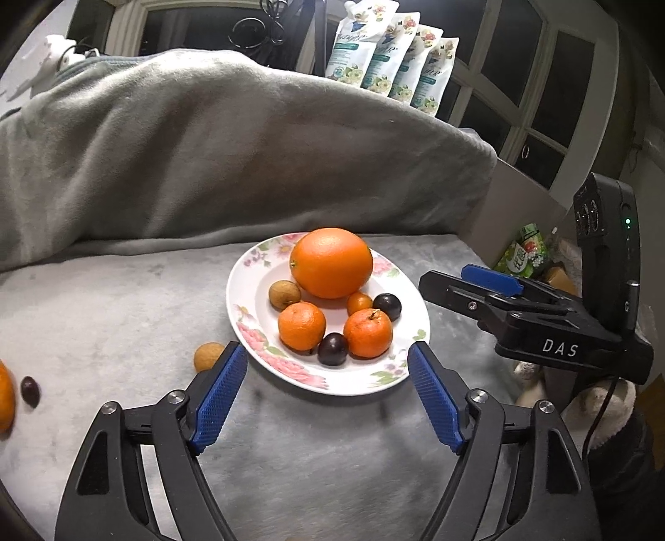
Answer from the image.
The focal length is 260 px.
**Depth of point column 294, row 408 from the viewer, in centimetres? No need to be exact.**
I'd say 16 cm.

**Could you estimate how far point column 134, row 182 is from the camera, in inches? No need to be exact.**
7 in from the camera.

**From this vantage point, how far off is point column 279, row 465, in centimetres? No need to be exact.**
It's 13 cm away.

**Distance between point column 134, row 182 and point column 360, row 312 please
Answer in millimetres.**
Looks like 253 mm.

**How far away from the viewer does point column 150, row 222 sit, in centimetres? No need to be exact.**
About 24 cm from the camera.

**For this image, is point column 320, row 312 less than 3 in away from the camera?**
nope

